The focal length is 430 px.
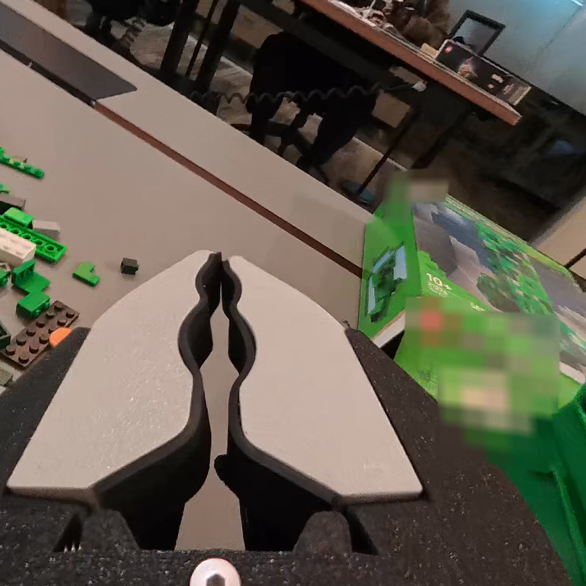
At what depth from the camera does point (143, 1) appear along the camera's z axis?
1.60 meters

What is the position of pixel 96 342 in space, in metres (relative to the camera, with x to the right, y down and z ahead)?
(-0.042, 0.011, 0.084)

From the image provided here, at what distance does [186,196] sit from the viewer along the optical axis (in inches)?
15.52

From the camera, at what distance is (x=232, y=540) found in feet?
0.66

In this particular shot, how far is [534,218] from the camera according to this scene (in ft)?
12.99

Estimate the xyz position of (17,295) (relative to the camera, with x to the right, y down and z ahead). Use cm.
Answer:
(-16.0, 0.2, 22.3)

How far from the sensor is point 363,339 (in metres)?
0.10

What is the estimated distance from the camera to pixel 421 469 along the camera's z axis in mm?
71

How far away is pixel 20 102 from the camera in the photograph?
1.176 feet

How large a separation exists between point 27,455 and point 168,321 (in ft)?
0.13

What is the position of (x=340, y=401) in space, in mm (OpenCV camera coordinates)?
(8, 20, 81)

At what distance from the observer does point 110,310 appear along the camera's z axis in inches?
3.71

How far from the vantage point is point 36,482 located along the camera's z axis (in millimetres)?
58
